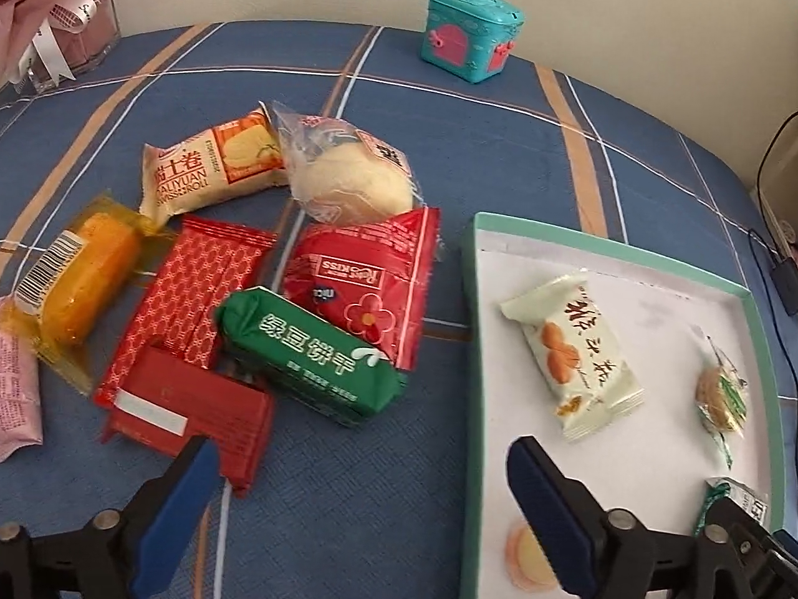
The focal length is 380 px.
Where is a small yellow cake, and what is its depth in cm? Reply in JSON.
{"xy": [528, 550], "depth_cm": 14.8}
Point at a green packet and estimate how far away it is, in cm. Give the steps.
Position in the image: (313, 356)
Opposite edges: (218, 307), (389, 403)
Size in the image = √((389 − 218)² + (403 − 307)²) = 196 px
Real size ≈ 7.6 cm
Depth = focal length × real size / size in the image = 380 × 7.6 / 196 = 14.7 cm
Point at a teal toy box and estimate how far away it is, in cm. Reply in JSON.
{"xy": [472, 32], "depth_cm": 25.3}
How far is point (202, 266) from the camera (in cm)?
18.8
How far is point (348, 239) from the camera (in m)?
0.16
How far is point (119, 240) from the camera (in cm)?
16.5
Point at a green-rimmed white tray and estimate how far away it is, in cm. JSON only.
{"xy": [612, 244], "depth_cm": 19.6}
